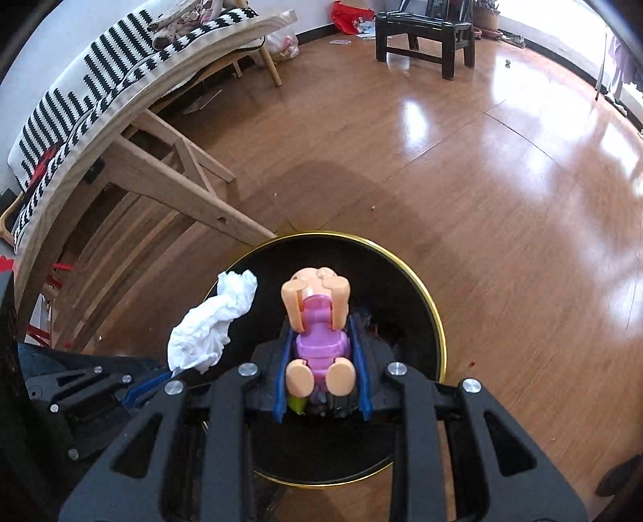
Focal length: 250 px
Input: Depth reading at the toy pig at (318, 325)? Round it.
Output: Close to 4 inches.
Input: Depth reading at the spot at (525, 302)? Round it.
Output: Close to 15 inches.
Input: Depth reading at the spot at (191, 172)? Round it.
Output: Close to 16 inches.
